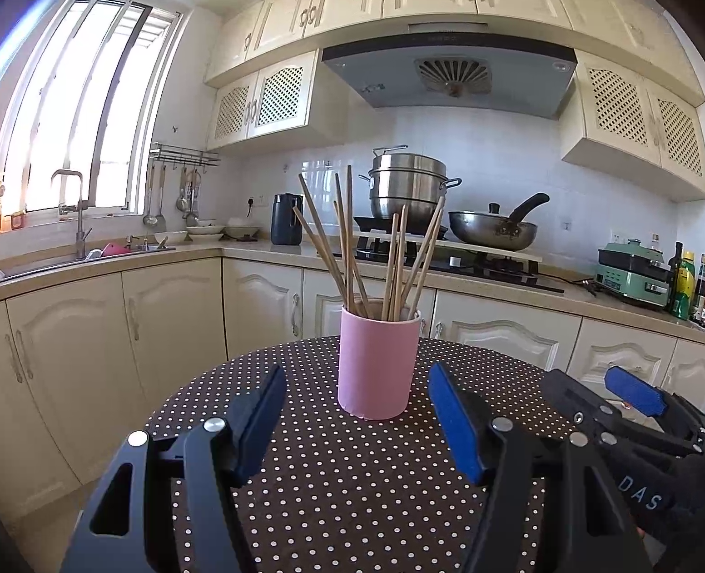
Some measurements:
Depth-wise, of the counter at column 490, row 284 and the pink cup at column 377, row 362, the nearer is the pink cup.
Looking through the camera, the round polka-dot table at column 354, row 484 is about 18.2 centimeters away.
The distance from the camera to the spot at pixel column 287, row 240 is 120.7 centimeters.
